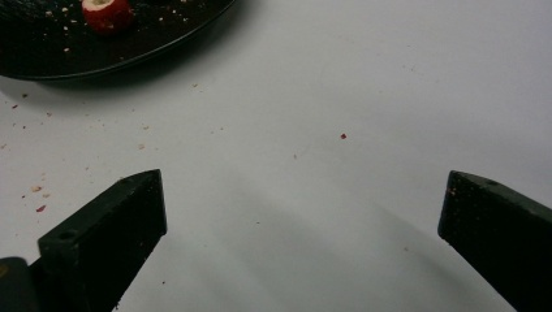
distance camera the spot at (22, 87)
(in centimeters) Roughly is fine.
Approximately 19 cm.
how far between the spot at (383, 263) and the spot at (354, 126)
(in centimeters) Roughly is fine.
Approximately 7 cm.
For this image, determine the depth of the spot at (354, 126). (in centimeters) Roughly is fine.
Approximately 15 cm.
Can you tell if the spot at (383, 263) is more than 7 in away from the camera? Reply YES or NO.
NO.
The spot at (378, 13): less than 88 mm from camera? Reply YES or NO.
NO.
